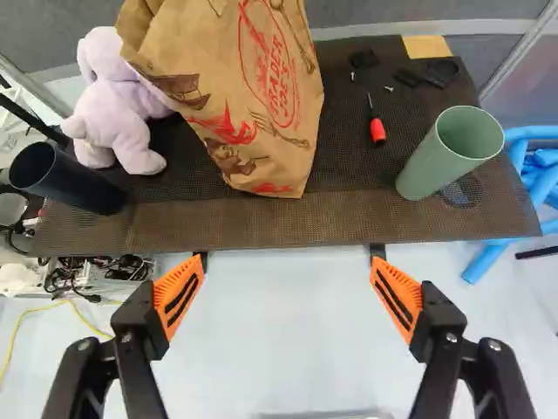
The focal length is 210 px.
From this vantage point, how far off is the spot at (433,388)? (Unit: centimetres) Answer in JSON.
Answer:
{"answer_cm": 8.4}
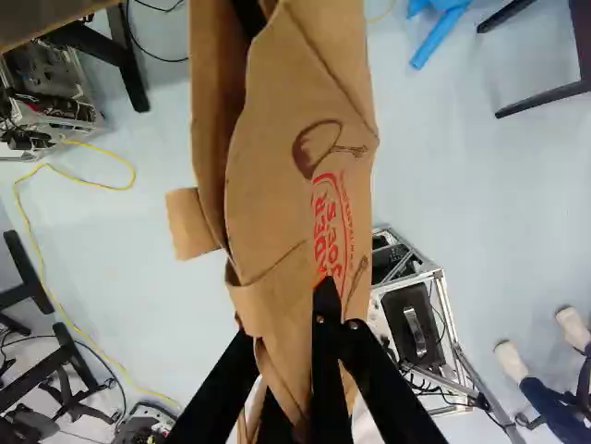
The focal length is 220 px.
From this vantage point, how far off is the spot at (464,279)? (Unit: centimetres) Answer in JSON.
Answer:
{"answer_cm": 115.8}
